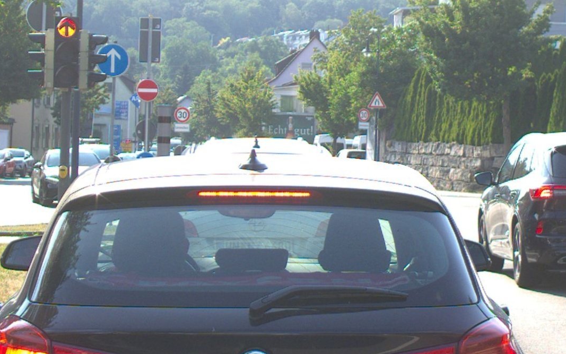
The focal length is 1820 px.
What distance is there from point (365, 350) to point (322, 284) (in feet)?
0.82

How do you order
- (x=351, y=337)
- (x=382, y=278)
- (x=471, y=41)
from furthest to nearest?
(x=471, y=41)
(x=382, y=278)
(x=351, y=337)

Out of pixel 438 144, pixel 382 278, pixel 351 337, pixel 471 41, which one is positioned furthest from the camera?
pixel 438 144

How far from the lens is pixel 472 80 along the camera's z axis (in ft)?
203

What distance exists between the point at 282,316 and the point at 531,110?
61061 mm

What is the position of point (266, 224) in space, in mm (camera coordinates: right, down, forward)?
(-47, 134, 5166)

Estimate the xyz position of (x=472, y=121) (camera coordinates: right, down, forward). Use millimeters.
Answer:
(7409, -2155, 70952)

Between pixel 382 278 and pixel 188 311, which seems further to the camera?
pixel 382 278

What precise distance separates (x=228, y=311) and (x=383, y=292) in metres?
0.54

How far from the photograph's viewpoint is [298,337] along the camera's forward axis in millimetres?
4868

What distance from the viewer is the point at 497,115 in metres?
67.5

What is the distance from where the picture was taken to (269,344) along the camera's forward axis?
4.91 meters

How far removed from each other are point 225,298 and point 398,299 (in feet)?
1.70

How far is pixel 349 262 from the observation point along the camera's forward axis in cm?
630

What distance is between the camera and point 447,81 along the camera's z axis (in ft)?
250

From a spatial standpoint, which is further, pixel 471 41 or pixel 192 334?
pixel 471 41

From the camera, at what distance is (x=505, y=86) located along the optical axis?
61.4m

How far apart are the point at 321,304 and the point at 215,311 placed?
30 centimetres

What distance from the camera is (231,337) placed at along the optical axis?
4.85 m

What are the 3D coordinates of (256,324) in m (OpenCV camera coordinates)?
(-0.07, 0.39, 4.91)

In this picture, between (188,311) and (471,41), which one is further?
(471,41)

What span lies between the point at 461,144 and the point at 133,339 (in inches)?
2642

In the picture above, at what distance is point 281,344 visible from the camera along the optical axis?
4936 millimetres
